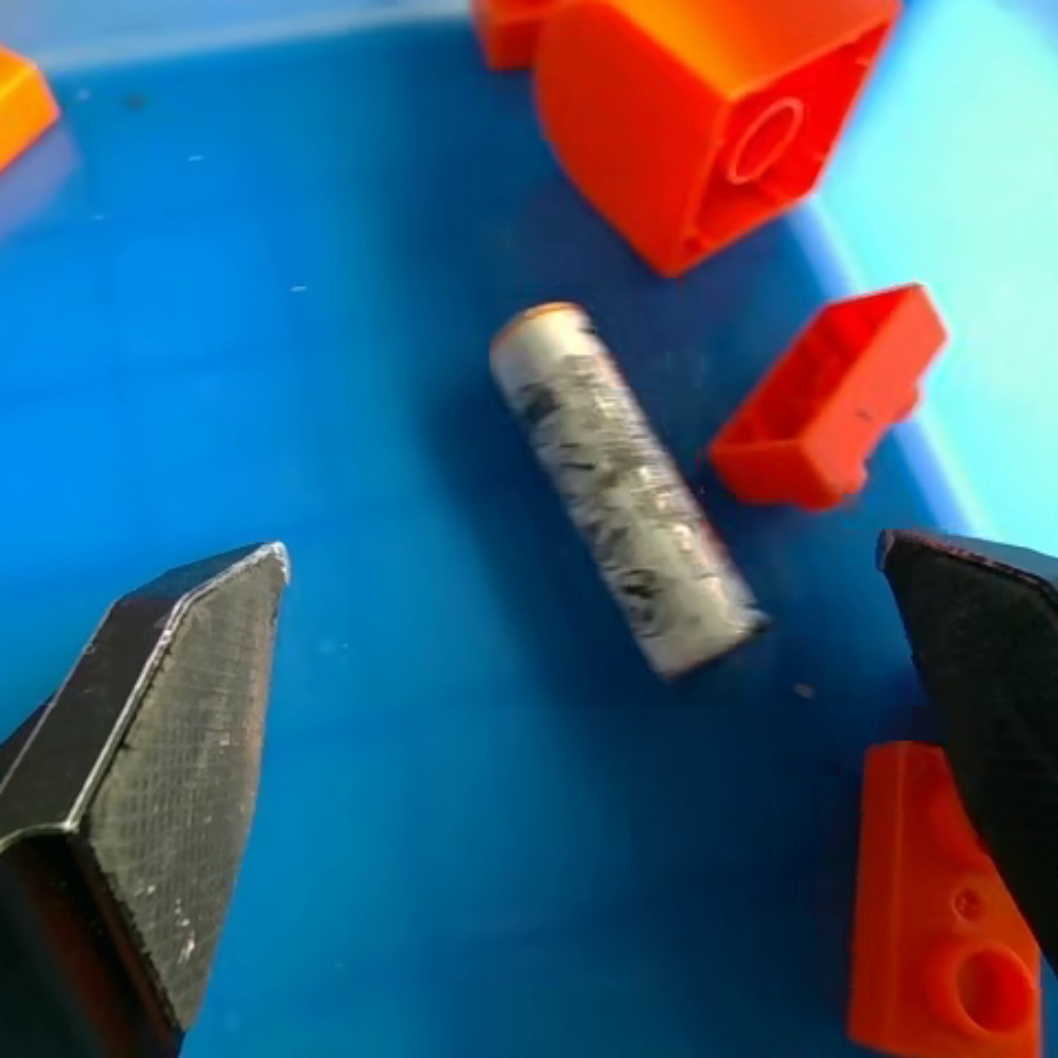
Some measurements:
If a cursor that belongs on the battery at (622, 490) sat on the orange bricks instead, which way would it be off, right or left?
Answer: right
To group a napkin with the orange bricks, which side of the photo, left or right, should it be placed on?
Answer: right
